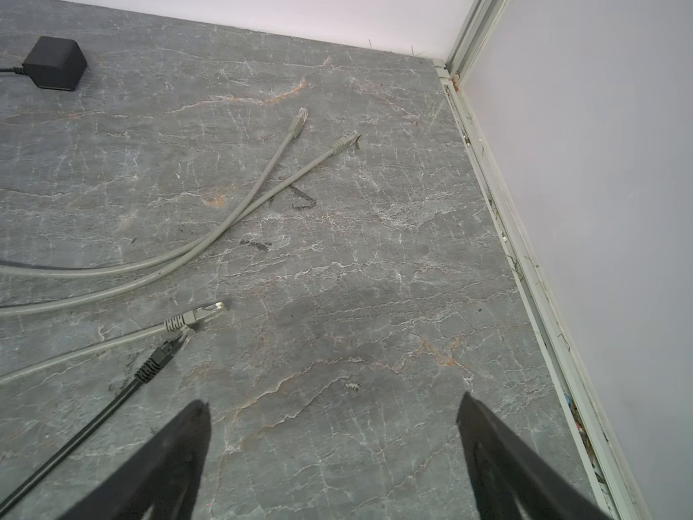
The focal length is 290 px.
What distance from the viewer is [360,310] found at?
0.263 metres

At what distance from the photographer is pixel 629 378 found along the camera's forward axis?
0.927 ft

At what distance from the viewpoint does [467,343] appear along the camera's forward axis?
272 millimetres

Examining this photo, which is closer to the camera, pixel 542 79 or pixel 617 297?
pixel 617 297

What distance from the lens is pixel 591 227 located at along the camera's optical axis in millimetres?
321

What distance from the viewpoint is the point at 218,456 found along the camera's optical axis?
19.6 cm

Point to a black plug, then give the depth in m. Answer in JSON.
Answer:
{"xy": [157, 358], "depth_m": 0.202}

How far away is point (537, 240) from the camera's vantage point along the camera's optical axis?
1.256 feet

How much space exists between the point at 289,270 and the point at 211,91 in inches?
9.71

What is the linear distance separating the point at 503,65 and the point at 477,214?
0.258 metres

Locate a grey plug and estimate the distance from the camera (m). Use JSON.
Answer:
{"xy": [195, 313], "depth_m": 0.220}

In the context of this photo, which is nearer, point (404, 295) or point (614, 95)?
point (404, 295)

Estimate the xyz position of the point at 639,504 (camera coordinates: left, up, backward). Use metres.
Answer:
(-0.240, -0.189, -0.258)

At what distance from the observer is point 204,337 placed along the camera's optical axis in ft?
0.741

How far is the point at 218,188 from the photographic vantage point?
28.8 cm

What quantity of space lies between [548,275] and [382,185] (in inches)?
9.00

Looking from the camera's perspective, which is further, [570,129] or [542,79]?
[542,79]

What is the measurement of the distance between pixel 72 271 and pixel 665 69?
0.522 meters

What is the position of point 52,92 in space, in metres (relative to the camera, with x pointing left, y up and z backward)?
(0.319, 0.169, -0.296)
